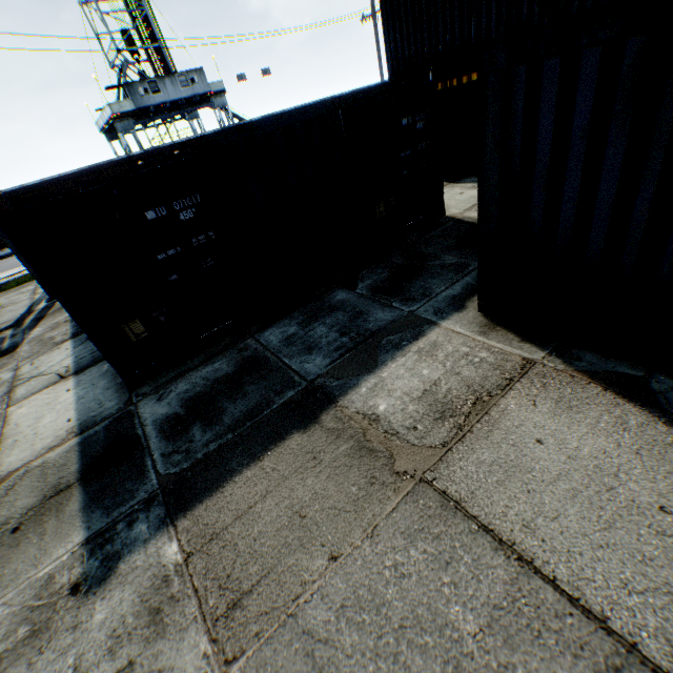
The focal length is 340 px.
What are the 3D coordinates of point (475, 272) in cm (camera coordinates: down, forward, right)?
(-111, 586, 243)

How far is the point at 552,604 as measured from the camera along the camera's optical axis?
2.21 meters

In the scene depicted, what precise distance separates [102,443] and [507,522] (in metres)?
4.92

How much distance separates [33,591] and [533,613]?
4.24m

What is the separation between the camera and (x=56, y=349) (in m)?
7.52

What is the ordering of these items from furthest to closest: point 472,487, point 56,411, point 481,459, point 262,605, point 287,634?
point 56,411 → point 481,459 → point 472,487 → point 262,605 → point 287,634

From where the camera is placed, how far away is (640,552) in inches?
91.0

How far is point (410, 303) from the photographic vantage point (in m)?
5.57

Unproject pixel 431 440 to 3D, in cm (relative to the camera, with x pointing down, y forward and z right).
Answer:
(105, 341, 96)

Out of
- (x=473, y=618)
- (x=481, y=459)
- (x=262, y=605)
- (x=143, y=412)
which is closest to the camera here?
(x=473, y=618)

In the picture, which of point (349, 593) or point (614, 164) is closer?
point (349, 593)

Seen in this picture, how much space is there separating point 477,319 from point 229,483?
151 inches

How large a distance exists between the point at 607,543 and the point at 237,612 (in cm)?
278

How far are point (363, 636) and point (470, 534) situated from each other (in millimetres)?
1059

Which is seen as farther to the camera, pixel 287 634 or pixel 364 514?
pixel 364 514

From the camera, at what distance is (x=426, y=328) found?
4914 mm

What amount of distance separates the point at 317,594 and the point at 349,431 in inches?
59.6

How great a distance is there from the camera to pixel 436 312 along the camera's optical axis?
5.17 meters

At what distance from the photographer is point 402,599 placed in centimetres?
241

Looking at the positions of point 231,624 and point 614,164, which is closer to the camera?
point 231,624

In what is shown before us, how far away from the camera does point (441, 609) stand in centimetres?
232

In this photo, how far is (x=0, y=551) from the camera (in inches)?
140

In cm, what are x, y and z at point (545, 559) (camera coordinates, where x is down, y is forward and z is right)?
(160, 240, 149)
